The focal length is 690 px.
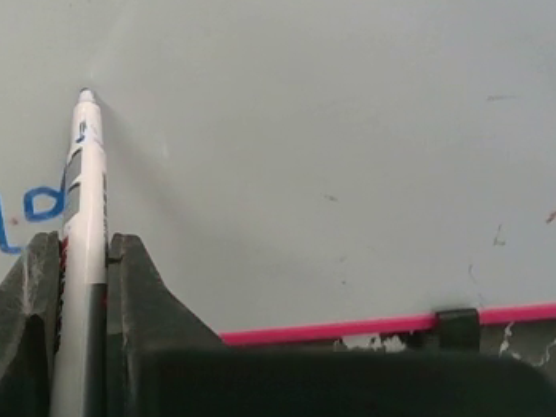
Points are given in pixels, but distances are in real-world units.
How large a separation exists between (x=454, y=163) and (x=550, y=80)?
0.033m

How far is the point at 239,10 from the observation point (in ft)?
0.594

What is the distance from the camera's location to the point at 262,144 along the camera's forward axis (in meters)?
0.206

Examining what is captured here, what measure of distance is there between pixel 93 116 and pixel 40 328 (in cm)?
9.9

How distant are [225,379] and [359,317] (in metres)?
0.219

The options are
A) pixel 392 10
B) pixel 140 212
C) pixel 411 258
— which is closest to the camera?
pixel 392 10

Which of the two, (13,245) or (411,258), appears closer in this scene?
(13,245)

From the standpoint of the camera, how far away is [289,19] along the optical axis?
0.606ft

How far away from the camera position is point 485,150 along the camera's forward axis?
216 millimetres

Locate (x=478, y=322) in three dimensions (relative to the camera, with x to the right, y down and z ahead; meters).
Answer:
(0.063, 0.037, 0.248)

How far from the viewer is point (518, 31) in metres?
0.195

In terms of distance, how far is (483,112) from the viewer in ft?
0.684

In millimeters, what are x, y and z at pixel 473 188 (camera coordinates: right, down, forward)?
(57, -6, 223)

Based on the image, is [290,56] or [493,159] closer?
[290,56]

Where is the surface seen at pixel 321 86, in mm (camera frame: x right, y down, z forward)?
(11, -34, 197)

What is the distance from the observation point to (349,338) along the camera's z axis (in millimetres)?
275

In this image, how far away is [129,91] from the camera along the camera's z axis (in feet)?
0.625

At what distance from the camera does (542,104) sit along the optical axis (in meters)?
0.209

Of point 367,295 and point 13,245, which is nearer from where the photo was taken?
point 13,245

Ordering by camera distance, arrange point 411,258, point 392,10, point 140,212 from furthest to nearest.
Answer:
1. point 411,258
2. point 140,212
3. point 392,10

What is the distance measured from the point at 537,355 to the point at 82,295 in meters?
0.213

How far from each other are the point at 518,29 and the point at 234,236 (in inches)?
3.89

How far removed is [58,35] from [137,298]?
0.105m
